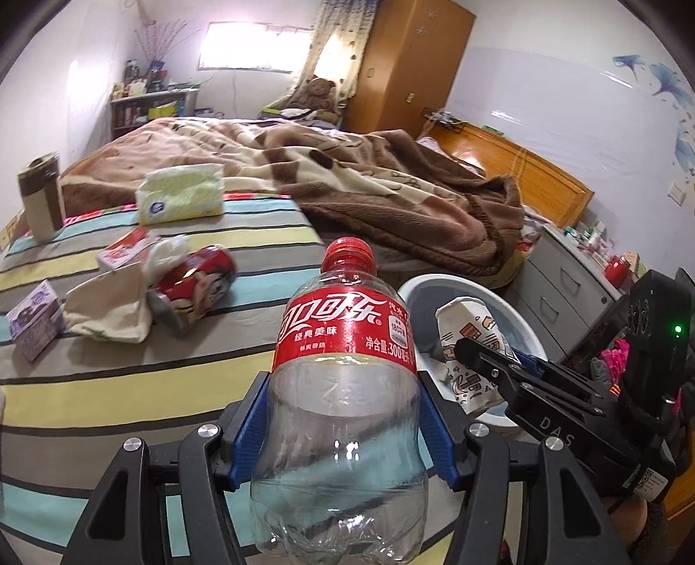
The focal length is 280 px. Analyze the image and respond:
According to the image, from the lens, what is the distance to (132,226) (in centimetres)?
30.8

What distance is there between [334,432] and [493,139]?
186.5 centimetres

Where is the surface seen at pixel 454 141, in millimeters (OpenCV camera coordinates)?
(760, -1030, 1681)

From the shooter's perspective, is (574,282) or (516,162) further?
(516,162)

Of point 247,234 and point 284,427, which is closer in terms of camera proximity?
point 284,427

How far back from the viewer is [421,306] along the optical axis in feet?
1.283

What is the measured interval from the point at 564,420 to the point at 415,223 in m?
0.595

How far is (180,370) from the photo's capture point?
0.184 metres

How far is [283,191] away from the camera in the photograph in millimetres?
591

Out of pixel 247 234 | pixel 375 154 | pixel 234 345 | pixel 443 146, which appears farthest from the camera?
pixel 443 146

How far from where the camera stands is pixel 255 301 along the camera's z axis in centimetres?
26.4

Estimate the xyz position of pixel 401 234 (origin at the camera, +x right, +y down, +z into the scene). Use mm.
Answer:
(128, -115, 634)

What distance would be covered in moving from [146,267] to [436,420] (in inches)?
10.10

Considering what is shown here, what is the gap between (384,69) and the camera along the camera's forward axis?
1.664 meters

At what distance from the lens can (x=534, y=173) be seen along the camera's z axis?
1.141m

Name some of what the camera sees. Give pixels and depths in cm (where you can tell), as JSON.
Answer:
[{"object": "empty clear cola bottle", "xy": [343, 393]}, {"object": "brown blanket", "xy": [392, 188], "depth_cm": 84.4}, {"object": "crushed red can", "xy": [191, 286], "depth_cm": 20.0}, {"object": "cup", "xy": [462, 323], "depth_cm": 18.0}, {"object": "bin", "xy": [415, 286], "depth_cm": 34.5}, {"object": "tissue pack", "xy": [181, 195], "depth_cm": 33.4}]

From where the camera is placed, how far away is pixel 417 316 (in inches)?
15.89

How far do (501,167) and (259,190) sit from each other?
143.0 centimetres
